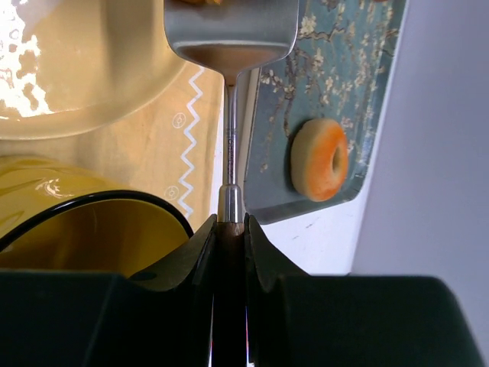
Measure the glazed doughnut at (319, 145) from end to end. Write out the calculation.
Actual span ~ 8.9 cm
Opposite edges: (319, 118), (319, 201)
Apparent span = 201 - 118 = 83 px
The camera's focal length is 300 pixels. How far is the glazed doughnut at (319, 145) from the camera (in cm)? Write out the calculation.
Distance = focal length * actual span / apparent span = 300 * 8.9 / 83 = 32.2 cm
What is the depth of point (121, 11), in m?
0.15
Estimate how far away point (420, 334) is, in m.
0.03
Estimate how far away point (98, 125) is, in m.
0.15
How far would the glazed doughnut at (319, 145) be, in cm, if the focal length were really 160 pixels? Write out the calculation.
Distance = focal length * actual span / apparent span = 160 * 8.9 / 83 = 17.2 cm
